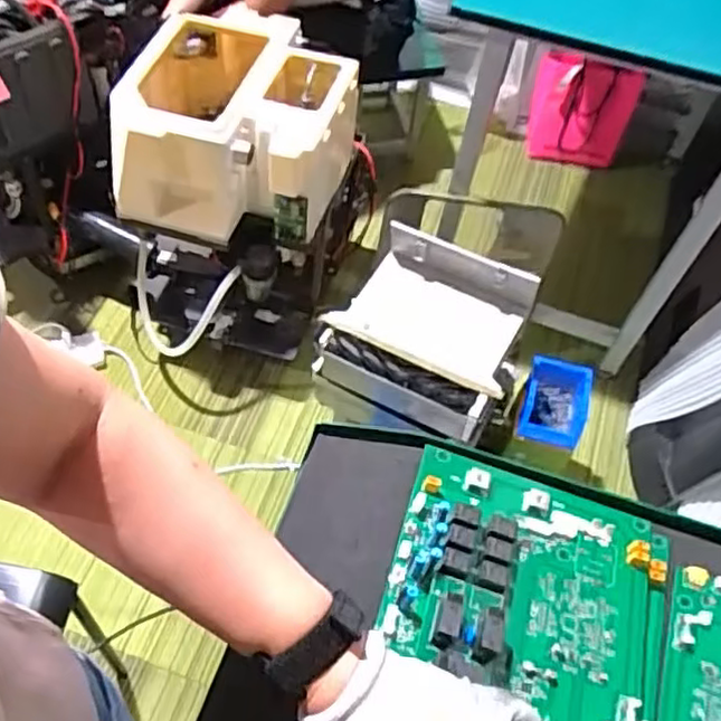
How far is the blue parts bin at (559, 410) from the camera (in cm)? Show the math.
Edge pixels: (565, 360), (545, 445)
Actual size ≈ 16.0 cm
Size in pixels = sqrt((565 - 545)^2 + (445 - 360)^2) = 87 px
Focal length ≈ 730 px
Depth = focal length * actual size / size in pixels = 730 * 16.0 / 87 = 134.3 cm
